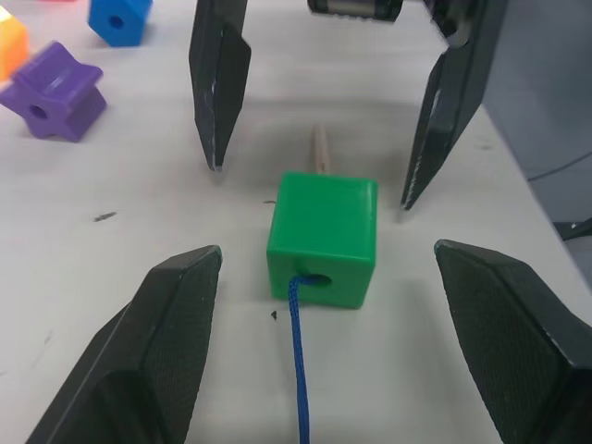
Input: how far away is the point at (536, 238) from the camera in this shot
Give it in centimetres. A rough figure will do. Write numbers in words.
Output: Thirteen centimetres
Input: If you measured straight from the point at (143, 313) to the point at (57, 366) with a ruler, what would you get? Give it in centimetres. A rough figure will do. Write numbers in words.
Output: Six centimetres
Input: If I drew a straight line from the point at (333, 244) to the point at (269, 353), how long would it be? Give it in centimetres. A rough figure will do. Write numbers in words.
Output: Four centimetres
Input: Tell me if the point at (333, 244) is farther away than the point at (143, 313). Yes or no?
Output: Yes
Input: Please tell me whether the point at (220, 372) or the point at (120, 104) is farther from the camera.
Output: The point at (120, 104)
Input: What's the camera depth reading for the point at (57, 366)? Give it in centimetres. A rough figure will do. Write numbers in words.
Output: Ten centimetres
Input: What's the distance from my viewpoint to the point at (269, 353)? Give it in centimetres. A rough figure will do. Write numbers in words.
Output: Ten centimetres
